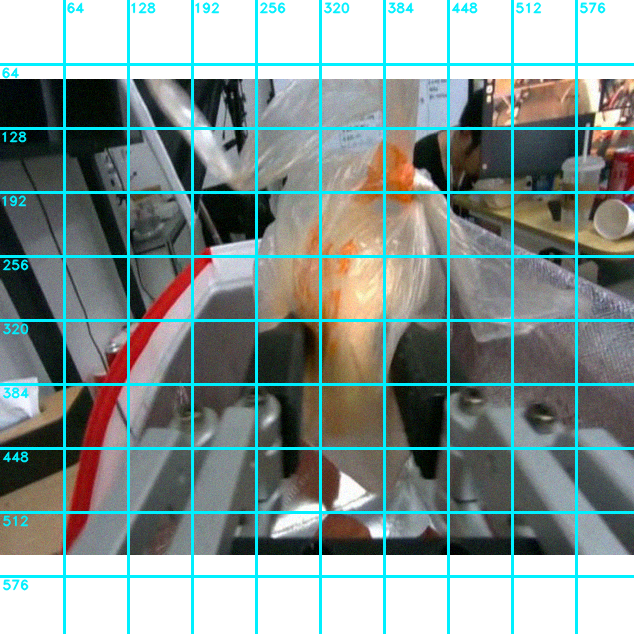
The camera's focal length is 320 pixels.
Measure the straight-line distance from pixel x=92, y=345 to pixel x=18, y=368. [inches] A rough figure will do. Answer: 9
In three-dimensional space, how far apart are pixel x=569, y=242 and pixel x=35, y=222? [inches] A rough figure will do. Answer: 57
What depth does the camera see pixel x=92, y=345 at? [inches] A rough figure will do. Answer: 38
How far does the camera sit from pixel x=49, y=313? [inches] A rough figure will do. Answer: 30
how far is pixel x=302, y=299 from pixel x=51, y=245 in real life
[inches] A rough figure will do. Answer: 41
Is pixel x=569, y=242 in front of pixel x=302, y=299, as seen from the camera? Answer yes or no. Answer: No.
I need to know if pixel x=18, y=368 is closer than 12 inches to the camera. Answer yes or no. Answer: No.
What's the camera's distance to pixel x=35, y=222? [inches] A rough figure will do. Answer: 32
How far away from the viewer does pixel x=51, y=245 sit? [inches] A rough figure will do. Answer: 34
